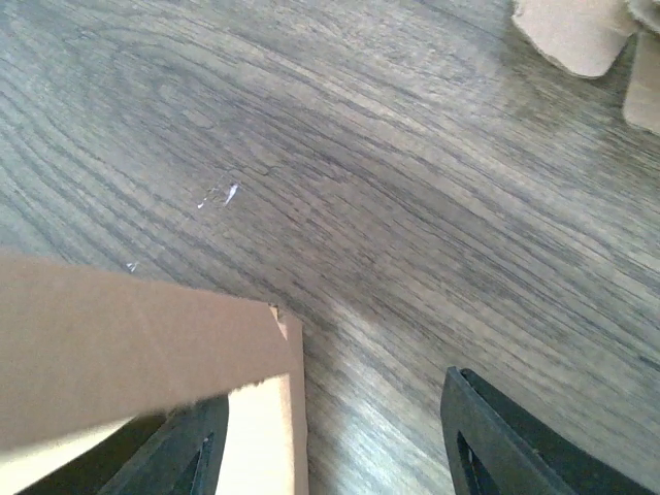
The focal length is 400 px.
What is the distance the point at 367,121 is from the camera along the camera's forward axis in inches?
7.84

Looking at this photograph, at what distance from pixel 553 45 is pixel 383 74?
0.08m

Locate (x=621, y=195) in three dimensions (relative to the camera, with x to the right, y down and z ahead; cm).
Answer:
(12.3, -2.2, 16.7)

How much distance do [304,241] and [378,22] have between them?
12.5cm

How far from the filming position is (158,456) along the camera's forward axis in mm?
62

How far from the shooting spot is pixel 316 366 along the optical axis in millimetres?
175

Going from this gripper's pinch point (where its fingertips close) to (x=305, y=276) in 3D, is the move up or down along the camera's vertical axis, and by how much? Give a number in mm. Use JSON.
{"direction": "up", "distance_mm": 21}

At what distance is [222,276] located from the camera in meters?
0.20

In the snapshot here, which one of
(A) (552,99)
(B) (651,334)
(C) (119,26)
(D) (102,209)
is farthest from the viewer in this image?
(C) (119,26)

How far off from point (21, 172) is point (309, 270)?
0.627ft

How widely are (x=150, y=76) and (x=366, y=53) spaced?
0.13 m

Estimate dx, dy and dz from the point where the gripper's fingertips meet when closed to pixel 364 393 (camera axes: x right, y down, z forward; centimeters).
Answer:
(1.4, 2.7, 7.3)

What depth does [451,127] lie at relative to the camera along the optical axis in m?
0.19

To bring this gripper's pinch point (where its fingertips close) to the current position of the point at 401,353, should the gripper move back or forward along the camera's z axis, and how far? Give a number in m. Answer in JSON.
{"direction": "forward", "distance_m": 0.074}

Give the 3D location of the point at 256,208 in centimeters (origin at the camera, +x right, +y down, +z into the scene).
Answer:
(-3.6, -1.9, 20.0)

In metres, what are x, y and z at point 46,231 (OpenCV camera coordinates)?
(-0.158, -0.009, 0.224)

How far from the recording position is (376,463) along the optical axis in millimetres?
161

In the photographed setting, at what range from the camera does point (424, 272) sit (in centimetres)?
17.6

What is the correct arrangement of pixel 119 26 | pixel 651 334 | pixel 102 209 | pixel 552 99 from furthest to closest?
1. pixel 119 26
2. pixel 102 209
3. pixel 552 99
4. pixel 651 334

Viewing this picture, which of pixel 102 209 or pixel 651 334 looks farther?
pixel 102 209

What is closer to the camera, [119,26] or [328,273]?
[328,273]

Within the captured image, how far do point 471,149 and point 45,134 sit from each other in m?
0.24

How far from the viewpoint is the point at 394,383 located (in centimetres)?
16.7

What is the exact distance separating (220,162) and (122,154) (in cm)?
6.2

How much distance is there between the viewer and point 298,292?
7.29 inches

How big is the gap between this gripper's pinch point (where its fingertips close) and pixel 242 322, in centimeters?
3.3

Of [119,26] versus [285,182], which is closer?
[285,182]
